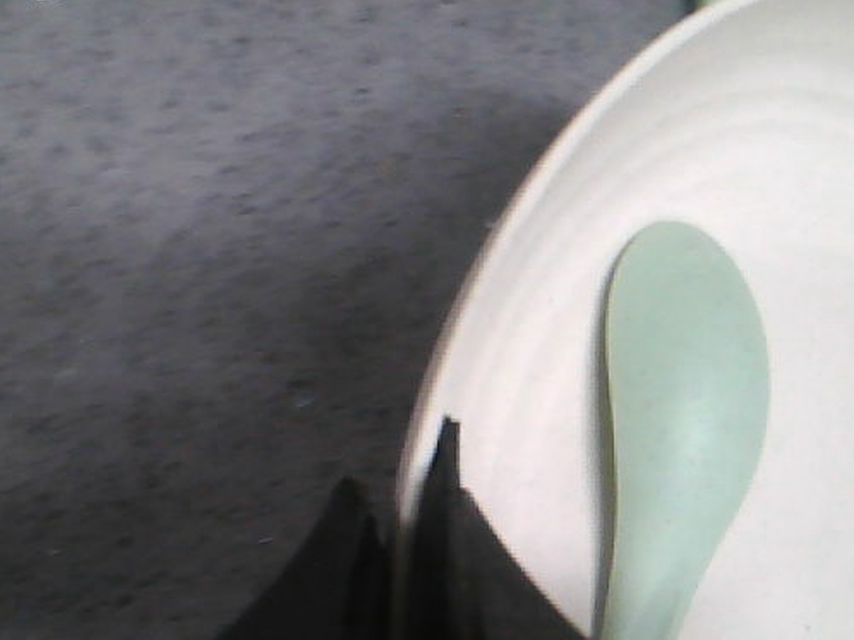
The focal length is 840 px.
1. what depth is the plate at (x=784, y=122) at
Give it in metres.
0.180 m
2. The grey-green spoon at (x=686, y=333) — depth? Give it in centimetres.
17.8 cm
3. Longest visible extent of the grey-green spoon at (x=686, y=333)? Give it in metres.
0.083 m
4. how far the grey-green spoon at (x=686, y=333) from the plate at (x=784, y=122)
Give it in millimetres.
49 mm
